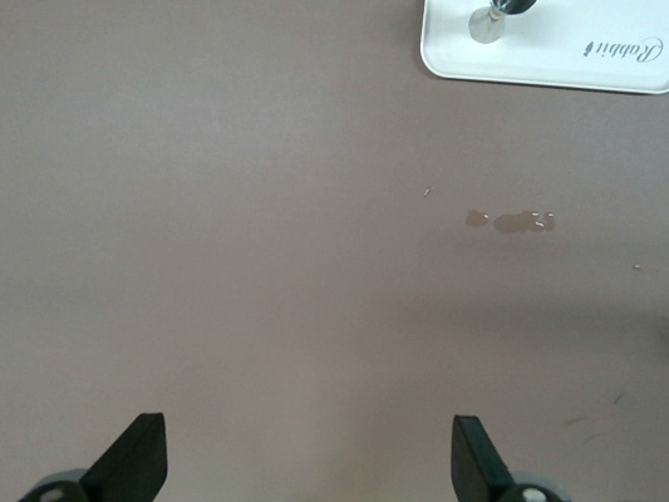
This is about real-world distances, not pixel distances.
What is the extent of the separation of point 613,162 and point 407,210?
0.830 feet

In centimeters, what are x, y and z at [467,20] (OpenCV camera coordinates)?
(15.4, -26.7, 56.6)

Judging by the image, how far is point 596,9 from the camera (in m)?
0.553

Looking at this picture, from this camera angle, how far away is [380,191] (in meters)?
0.609

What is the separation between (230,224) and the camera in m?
0.629

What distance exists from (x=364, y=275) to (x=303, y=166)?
15.9cm

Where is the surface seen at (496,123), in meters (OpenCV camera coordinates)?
(0.195, -0.153, 0.584)

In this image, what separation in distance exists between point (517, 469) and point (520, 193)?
0.380 m

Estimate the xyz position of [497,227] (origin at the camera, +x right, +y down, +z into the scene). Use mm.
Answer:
(204, -29, 606)

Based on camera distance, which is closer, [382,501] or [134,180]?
[134,180]

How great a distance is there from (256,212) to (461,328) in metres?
0.304

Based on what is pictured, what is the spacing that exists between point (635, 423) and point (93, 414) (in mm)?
751

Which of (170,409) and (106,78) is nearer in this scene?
(106,78)

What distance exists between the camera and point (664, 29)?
21.72 inches

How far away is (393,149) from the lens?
599 millimetres

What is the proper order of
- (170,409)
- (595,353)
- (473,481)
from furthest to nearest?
(170,409)
(595,353)
(473,481)

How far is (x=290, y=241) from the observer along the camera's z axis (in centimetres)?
62.8

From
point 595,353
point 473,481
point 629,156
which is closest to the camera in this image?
point 473,481

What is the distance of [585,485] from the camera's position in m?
0.658

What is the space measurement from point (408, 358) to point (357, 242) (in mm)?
170

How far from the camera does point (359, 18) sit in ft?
1.886

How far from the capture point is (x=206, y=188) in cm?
62.3
